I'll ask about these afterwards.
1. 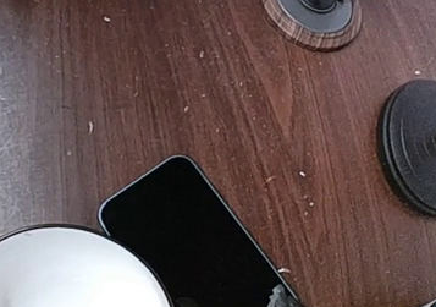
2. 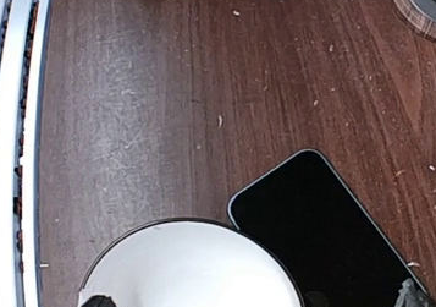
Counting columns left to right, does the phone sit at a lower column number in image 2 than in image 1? No
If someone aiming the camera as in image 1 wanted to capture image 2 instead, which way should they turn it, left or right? Left
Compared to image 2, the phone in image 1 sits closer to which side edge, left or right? Left
